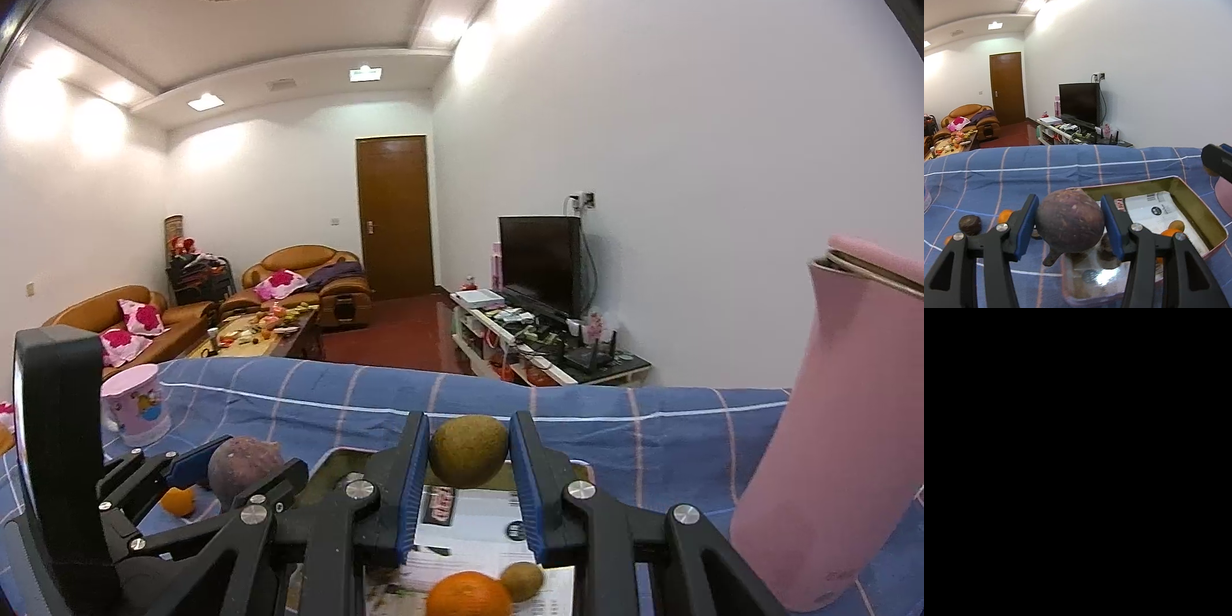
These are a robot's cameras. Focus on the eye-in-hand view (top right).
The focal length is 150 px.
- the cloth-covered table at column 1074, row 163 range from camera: 267 mm
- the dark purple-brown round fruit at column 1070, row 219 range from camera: 82 mm
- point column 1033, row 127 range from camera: 3625 mm
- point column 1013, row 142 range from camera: 2732 mm
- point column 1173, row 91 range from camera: 891 mm
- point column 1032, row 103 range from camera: 3609 mm
